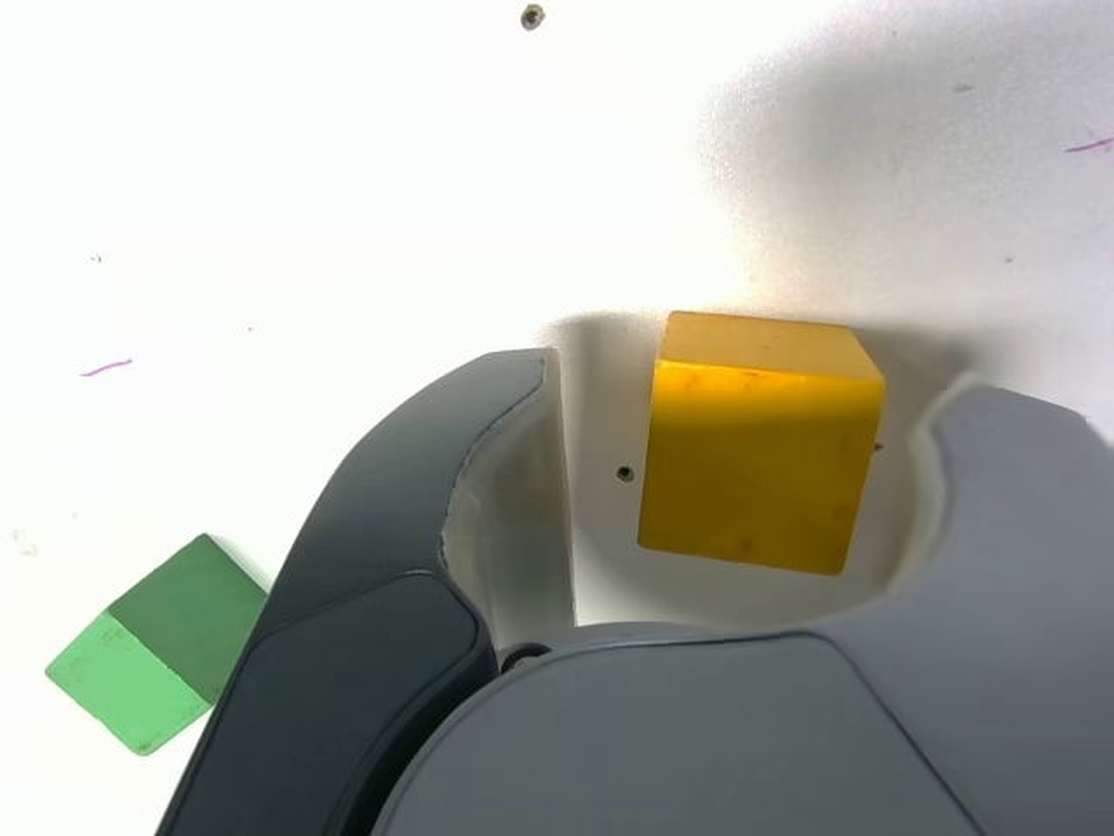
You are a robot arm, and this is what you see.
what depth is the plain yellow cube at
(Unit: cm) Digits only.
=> 12.9
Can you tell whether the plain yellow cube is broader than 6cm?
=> No
